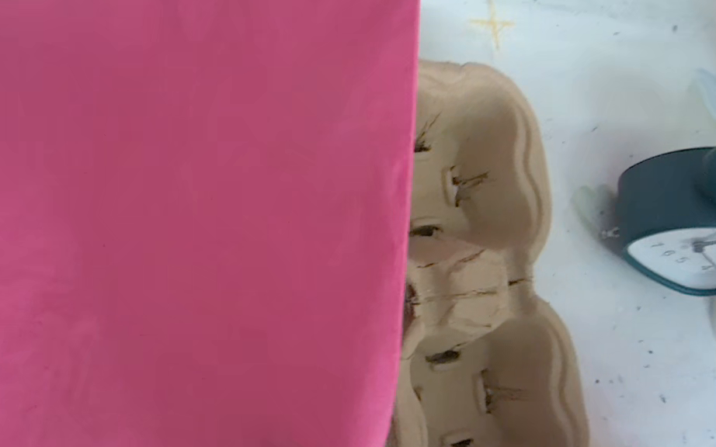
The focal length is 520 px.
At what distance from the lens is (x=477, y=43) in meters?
0.351

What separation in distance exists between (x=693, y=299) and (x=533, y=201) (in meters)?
0.201

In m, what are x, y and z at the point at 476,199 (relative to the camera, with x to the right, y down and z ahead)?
(0.065, -0.013, 0.293)

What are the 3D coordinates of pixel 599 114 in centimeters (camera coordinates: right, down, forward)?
(17.1, -7.2, 37.9)

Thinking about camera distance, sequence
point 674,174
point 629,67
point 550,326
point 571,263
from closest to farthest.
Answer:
1. point 550,326
2. point 674,174
3. point 571,263
4. point 629,67

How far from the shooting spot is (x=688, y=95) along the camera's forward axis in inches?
16.46

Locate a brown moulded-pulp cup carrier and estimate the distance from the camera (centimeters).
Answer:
(493,374), 28.7 centimeters

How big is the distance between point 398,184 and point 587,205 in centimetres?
30.2

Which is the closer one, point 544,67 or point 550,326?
point 550,326

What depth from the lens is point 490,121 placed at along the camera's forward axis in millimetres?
283

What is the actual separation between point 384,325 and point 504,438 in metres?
0.216

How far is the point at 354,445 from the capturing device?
10.1cm

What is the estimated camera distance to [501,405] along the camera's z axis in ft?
0.935

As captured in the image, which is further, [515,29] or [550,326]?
[515,29]

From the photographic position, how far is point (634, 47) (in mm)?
404

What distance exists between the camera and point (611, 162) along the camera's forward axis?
0.376m

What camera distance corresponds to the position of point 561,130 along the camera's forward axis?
365 millimetres

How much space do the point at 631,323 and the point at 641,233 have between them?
70 millimetres

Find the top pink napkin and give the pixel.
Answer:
(120, 277)

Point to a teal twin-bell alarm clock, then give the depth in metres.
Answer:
[693,244], 0.322 metres
